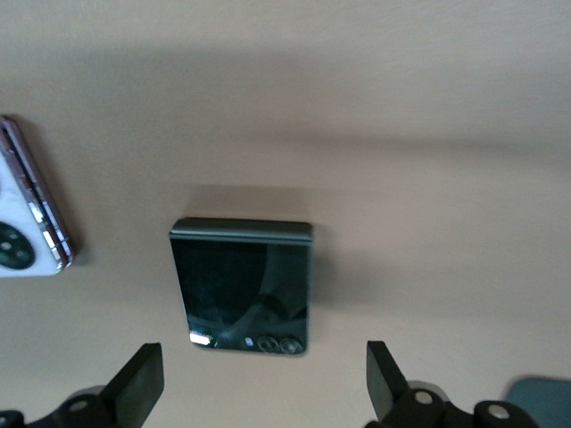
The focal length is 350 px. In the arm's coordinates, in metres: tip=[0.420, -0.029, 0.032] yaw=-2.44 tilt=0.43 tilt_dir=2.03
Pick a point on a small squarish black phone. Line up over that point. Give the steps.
Small squarish black phone: at (244, 285)
Where the gripper would land: (273, 314)
Error right in the image ≈ -0.014 m
Error up in the image ≈ 0.019 m
Image right, in the arm's axes = (cos(yaw), sin(yaw)) = (cos(-2.44), sin(-2.44)) = (-0.764, -0.645)
Image up, in the arm's axes = (-sin(yaw), cos(yaw)) = (0.645, -0.764)
Move = error right * image right + error up * image up = -0.014 * (-0.764, -0.645) + 0.019 * (0.645, -0.764) = (0.023, -0.005) m
New position = tip + move = (0.420, -0.029) + (0.023, -0.005) = (0.443, -0.034) m
Distance to move = sqrt(0.023^2 + (-0.005)^2) = 0.024 m
Lined up already (within 0.02 m)? 0.024 >= 0.02, so no
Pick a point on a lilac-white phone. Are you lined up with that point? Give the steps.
Lilac-white phone: at (28, 224)
Where the gripper would land: (273, 314)
Error right in the image ≈ -0.123 m
Error up in the image ≈ 0.049 m
Image right, in the arm's axes = (cos(yaw), sin(yaw)) = (cos(-2.44), sin(-2.44)) = (-0.764, -0.645)
Image up, in the arm's axes = (-sin(yaw), cos(yaw)) = (0.645, -0.764)
Move = error right * image right + error up * image up = -0.123 * (-0.764, -0.645) + 0.049 * (0.645, -0.764) = (0.126, 0.042) m
New position = tip + move = (0.420, -0.029) + (0.126, 0.042) = (0.546, 0.013) m
Distance to move = sqrt(0.126^2 + 0.042^2) = 0.133 m
Lined up (within 0.02 m)? 0.133 >= 0.02, so no
